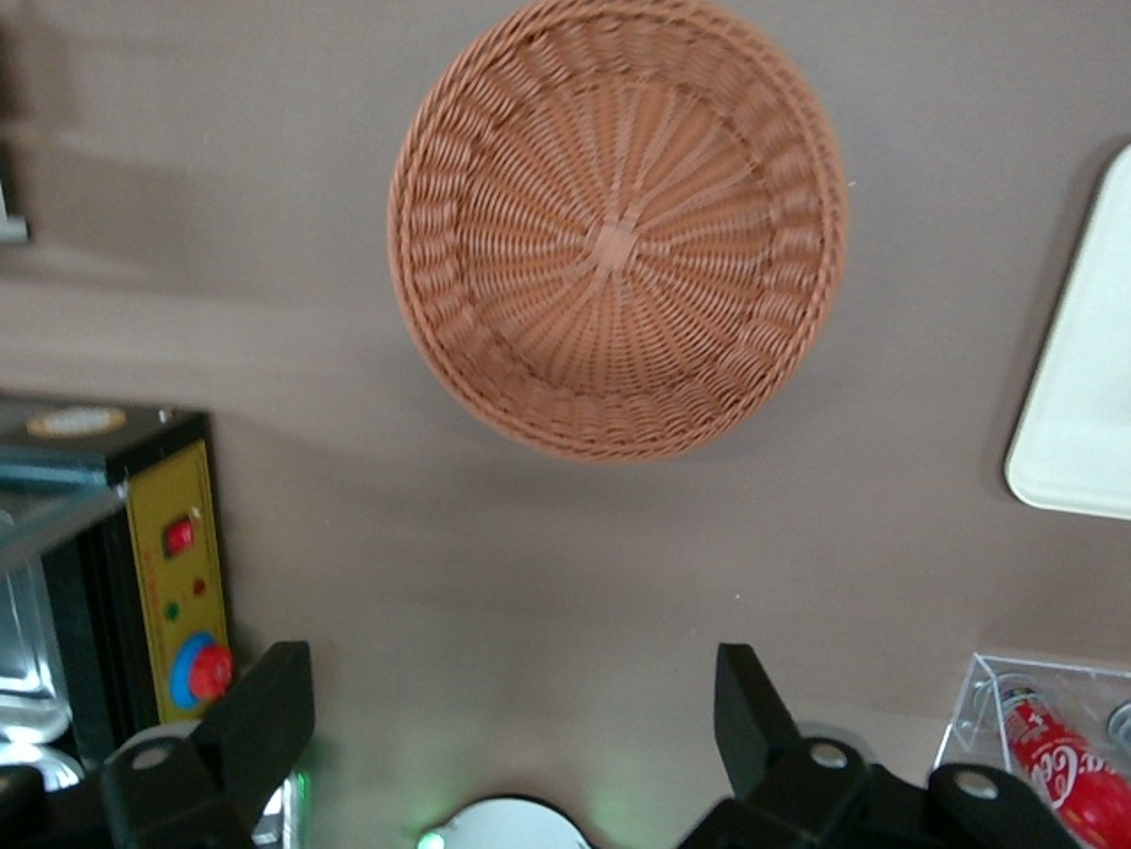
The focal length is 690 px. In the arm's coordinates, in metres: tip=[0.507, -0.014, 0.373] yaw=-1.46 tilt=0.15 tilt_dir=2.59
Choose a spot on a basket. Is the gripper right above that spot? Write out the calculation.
Basket: at (619, 216)
Where the gripper would land: (594, 370)
Offset right in the image: about 0.018 m
Offset up in the image: about 0.108 m
Image right, in the arm's axes = (cos(yaw), sin(yaw)) = (cos(-1.46), sin(-1.46)) = (0.111, -0.994)
Image up, in the arm's axes = (-sin(yaw), cos(yaw)) = (0.994, 0.111)
Move = offset right * image right + offset up * image up = 0.018 * (0.111, -0.994) + 0.108 * (0.994, 0.111) = (0.109, -0.006) m
Goal = tip + move = (0.507, -0.014) + (0.109, -0.006) = (0.616, -0.020) m
Length of the move = sqrt(0.109^2 + (-0.006)^2) = 0.109 m
Lined up (within 0.02 m)? 0.109 >= 0.02, so no
